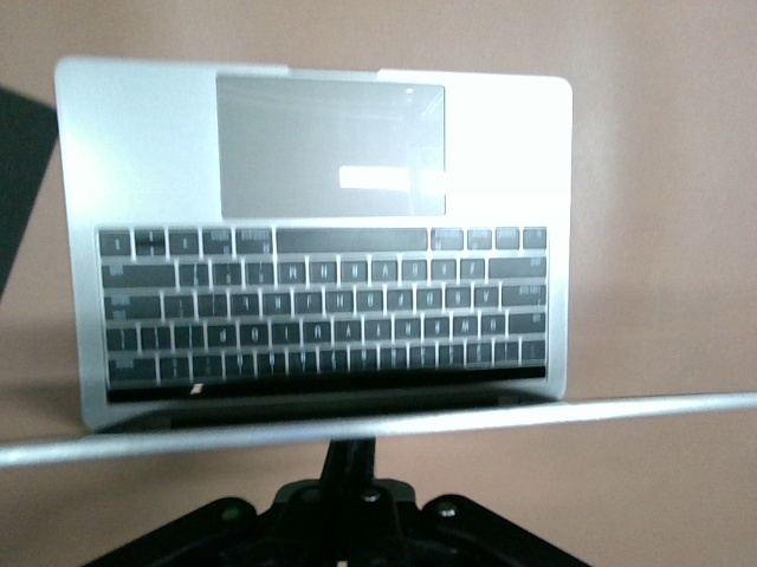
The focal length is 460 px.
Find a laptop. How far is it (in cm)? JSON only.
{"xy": [303, 245], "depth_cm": 27.4}
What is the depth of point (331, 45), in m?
0.272
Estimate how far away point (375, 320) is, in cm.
28.4
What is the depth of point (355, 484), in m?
0.125
